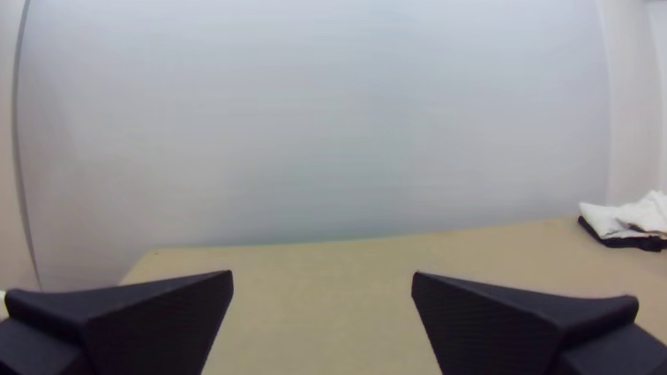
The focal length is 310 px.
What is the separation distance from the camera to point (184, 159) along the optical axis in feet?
1.709

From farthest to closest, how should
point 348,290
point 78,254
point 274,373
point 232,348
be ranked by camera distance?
point 78,254 > point 348,290 > point 232,348 > point 274,373

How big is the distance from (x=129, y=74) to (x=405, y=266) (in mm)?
615

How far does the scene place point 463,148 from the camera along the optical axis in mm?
644

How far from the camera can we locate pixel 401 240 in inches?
22.57

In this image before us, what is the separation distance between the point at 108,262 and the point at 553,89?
1.225 metres

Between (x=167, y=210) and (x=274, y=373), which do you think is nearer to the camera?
(x=274, y=373)

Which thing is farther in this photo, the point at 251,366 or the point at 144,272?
the point at 144,272

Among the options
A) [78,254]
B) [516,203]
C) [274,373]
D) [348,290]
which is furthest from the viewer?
[516,203]

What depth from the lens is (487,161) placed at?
665 mm

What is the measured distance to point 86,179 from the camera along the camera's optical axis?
0.477m

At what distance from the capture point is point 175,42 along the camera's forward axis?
1.563 feet

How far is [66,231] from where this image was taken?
18.77 inches

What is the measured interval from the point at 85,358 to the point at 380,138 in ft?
1.949

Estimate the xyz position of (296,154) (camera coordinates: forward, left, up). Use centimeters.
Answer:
(56.6, 6.8, 6.1)

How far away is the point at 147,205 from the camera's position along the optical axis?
0.517 meters

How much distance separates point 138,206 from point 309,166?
0.352 meters

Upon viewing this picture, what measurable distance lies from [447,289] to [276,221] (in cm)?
51.8

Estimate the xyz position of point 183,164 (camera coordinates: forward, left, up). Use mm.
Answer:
(522, 279, 46)

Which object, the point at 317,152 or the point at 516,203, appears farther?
the point at 516,203

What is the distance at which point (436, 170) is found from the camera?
637 millimetres

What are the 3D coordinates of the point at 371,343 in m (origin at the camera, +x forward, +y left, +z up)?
(0.280, -0.040, -0.158)

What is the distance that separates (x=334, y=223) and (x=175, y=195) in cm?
32.0
